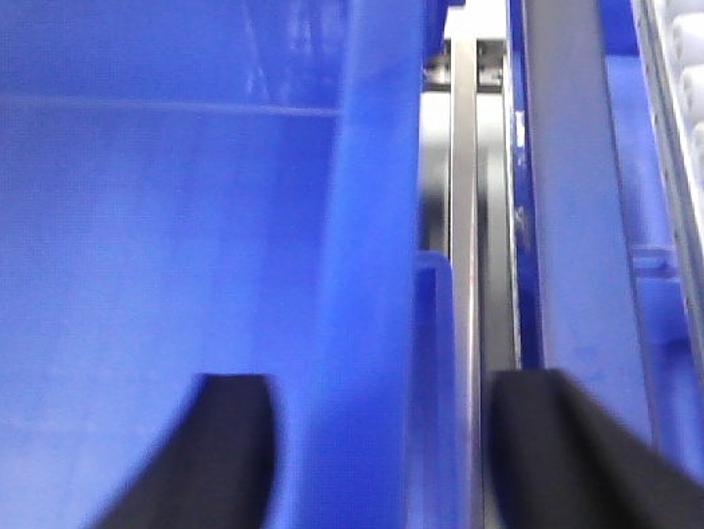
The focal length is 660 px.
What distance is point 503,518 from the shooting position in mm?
98

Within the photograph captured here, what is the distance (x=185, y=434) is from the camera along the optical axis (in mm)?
92

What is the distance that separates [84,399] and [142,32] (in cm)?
15.2

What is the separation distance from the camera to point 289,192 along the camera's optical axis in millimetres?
302

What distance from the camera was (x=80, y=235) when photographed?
0.300 meters

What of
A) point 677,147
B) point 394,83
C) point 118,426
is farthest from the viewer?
point 677,147

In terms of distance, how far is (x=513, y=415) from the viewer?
9.8 centimetres

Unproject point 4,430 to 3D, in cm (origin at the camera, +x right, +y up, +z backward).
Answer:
(-13.6, -6.5, -27.1)

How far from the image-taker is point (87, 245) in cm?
29.8

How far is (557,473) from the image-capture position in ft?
0.284

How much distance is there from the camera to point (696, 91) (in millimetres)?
328

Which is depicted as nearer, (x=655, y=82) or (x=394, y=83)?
(x=394, y=83)

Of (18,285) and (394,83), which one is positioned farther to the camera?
(18,285)

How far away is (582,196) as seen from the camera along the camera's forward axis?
27.1 centimetres

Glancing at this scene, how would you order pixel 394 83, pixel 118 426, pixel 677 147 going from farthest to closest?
pixel 677 147 → pixel 118 426 → pixel 394 83

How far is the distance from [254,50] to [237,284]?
0.331ft

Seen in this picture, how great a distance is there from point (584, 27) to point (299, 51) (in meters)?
0.144

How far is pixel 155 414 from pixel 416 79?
0.168 m

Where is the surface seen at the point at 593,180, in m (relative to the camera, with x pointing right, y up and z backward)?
(0.102, 0.036, -0.275)

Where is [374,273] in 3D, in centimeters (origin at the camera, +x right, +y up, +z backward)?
(0.5, -0.2, -15.1)

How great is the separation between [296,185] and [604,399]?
0.518 ft

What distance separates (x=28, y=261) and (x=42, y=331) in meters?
0.034

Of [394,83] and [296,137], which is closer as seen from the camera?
[394,83]
